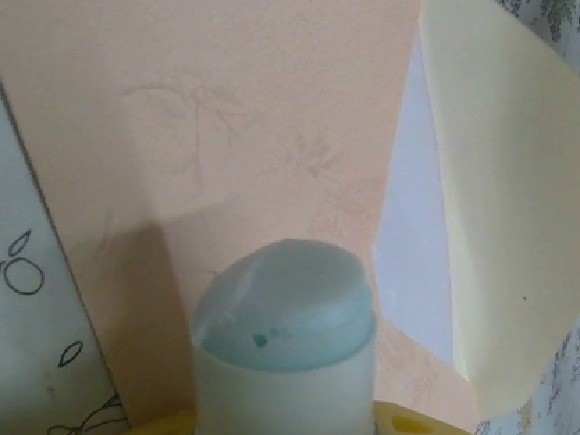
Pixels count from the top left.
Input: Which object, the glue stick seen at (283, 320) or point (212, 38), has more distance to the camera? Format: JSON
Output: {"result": "point (212, 38)"}
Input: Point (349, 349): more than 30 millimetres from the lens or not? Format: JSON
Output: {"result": true}
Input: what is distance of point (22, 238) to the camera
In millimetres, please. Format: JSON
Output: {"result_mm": 70}
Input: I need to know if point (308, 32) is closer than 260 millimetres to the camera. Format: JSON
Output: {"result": true}
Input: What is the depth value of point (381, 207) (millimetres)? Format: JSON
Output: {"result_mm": 133}
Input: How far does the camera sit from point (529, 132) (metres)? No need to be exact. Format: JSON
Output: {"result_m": 0.18}
